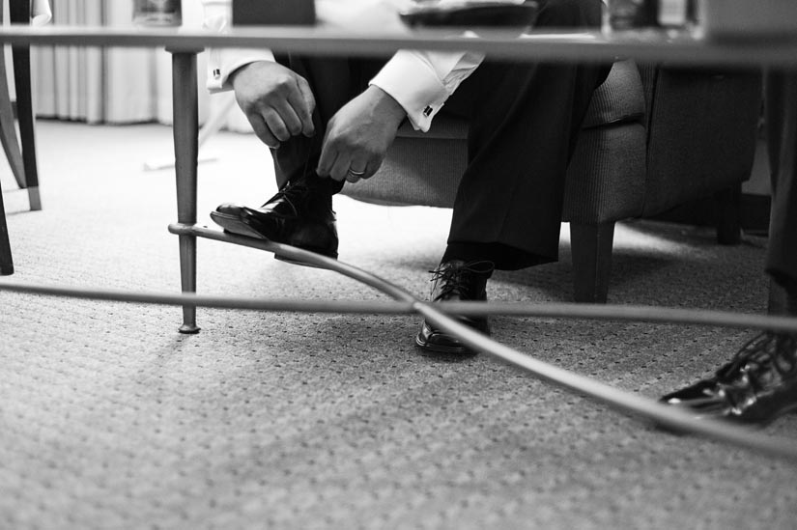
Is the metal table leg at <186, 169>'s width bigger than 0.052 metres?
nope
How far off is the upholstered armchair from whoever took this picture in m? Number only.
2.33
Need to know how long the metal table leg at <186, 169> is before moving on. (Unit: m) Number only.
0.44
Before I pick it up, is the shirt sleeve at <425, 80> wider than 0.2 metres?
nope
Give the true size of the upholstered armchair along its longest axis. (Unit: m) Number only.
0.79
